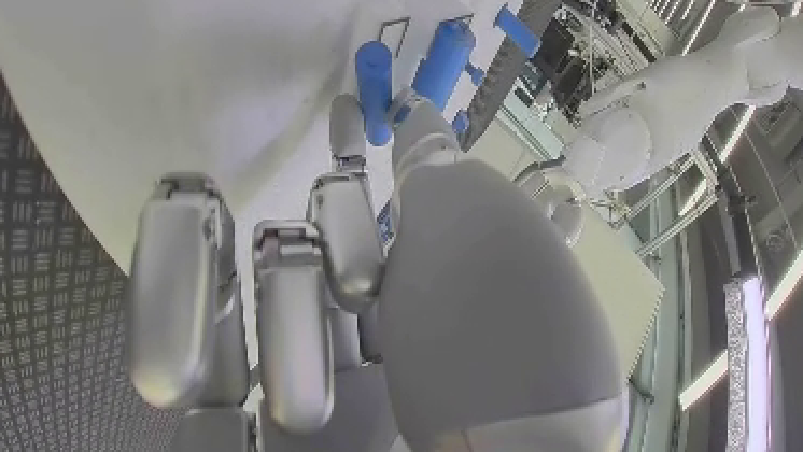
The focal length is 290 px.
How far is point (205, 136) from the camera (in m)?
0.09
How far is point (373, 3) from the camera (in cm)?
11.5
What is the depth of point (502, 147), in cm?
122.4
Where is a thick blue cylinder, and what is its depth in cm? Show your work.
Position in the image: (438, 76)
Opposite edges: (427, 54), (464, 72)
Apparent size = √((464 − 427)² + (72 − 54)²) = 41 px
Actual size ≈ 2.2 cm
Distance from the camera = focal length × actual size ÷ apparent size = 290 × 2.2 ÷ 41 = 15.6 cm
